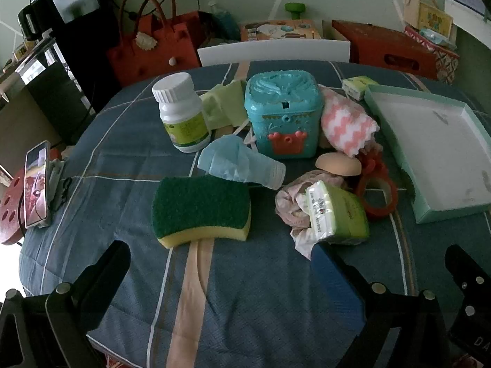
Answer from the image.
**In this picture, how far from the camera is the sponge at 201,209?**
19.5 centimetres

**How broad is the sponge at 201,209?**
6.4 centimetres

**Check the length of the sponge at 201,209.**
9.5 centimetres

